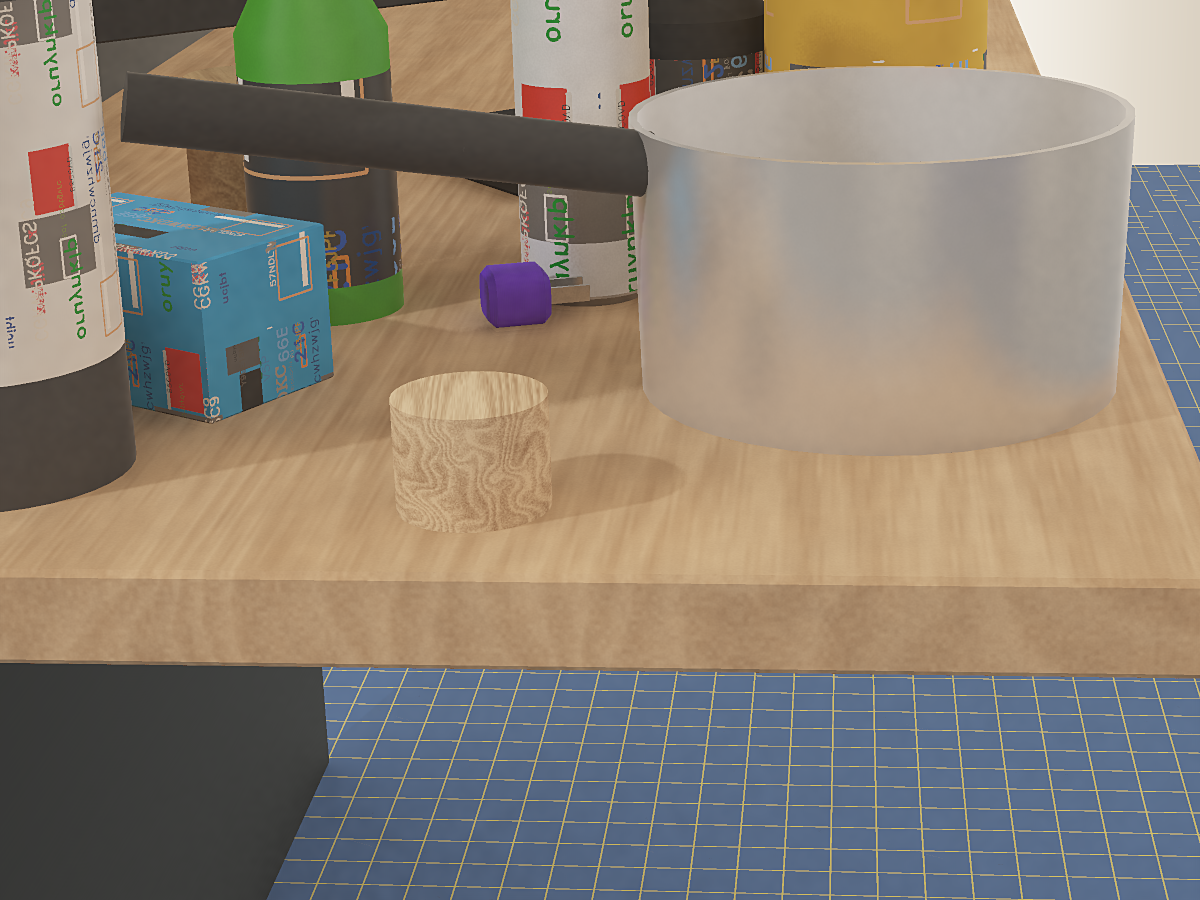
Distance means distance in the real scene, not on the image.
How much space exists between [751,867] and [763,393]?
5.511 ft

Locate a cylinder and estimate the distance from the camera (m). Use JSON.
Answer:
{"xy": [471, 451], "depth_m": 0.700}

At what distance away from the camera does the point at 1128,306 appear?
0.92 meters

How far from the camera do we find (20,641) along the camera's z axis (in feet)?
2.29

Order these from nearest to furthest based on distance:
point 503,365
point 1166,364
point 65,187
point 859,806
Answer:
point 65,187
point 503,365
point 859,806
point 1166,364

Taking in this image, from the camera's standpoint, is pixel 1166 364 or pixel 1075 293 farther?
pixel 1166 364

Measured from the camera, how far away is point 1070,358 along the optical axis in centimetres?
77.2

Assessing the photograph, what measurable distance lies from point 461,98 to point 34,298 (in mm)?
664

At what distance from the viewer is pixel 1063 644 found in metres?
0.67

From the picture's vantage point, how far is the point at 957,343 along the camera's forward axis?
29.52 inches

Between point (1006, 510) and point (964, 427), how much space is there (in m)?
0.05

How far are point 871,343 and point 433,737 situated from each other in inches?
78.40

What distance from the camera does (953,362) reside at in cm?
75.2

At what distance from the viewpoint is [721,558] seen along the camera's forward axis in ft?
2.24

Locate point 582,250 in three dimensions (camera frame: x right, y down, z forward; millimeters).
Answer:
(-7, -77, 927)

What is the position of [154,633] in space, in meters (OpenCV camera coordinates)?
(-0.129, 0.053, 0.693)

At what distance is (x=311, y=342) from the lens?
84.7cm

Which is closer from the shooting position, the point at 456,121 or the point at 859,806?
the point at 456,121

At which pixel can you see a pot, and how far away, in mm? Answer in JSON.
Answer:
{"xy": [797, 249], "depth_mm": 745}
